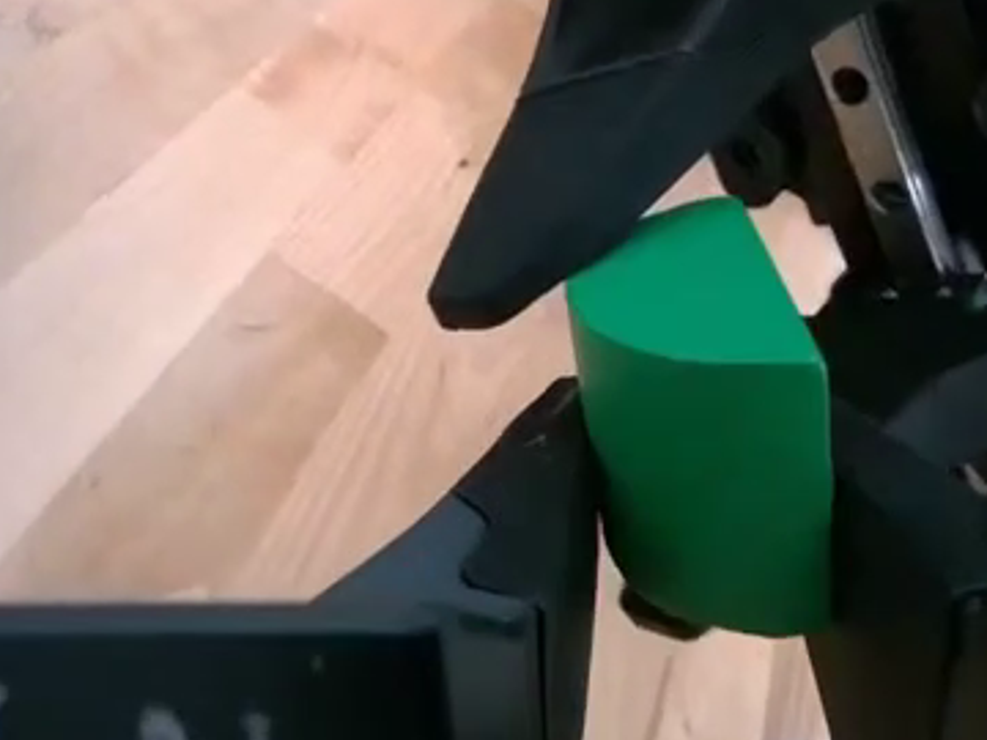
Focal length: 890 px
Q: Would you mind estimating how wide the green block is, in cm?
A: about 2.3 cm
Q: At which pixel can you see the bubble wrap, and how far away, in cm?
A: The camera can't see the bubble wrap from here.
